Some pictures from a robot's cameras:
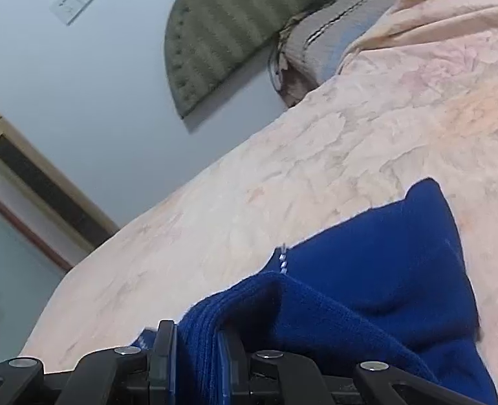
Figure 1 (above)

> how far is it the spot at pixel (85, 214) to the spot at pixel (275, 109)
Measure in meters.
0.70 m
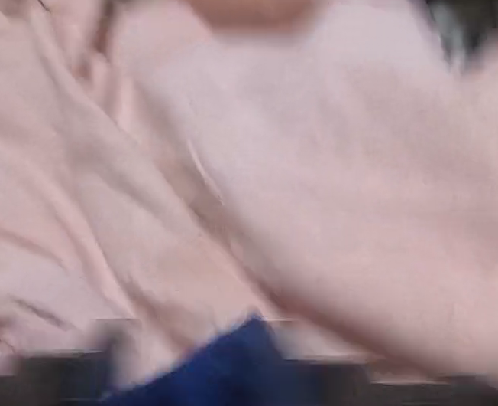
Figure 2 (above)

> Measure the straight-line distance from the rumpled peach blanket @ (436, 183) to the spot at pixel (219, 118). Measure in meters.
0.10 m
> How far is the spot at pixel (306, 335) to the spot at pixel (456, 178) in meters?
0.07 m
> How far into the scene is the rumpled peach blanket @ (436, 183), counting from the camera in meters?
0.18 m
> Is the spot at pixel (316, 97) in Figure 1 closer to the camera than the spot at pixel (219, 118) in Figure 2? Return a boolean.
false
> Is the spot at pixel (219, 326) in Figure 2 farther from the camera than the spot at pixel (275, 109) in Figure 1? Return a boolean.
false
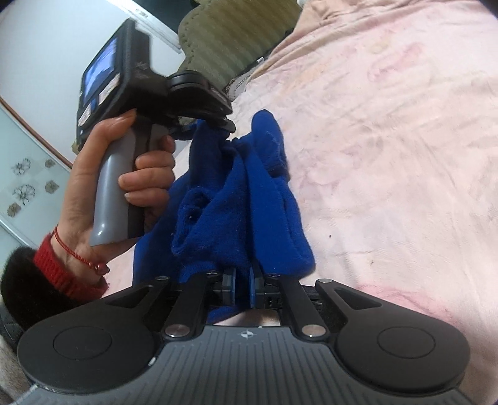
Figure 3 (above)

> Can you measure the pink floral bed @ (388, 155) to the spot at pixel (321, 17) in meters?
0.62 m
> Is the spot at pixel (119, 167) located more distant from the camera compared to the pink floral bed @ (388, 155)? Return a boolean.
true
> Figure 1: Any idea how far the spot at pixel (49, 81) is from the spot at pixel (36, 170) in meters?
0.34 m
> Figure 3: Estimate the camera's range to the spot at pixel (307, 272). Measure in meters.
0.12 m
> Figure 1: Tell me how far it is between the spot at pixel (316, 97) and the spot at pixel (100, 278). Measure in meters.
0.47 m
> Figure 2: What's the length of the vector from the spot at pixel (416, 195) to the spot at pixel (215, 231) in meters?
0.08 m
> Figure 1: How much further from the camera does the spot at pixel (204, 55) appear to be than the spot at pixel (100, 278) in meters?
0.67 m
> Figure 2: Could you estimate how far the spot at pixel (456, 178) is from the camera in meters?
0.18 m
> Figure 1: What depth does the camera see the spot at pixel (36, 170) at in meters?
1.35 m
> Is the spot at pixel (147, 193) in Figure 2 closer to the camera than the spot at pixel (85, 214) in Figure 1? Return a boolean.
true
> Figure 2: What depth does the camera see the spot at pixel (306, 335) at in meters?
0.18 m
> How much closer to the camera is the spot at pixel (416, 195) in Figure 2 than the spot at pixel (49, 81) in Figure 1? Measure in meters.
1.31 m
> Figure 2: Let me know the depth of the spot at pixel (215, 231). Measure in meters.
0.22 m
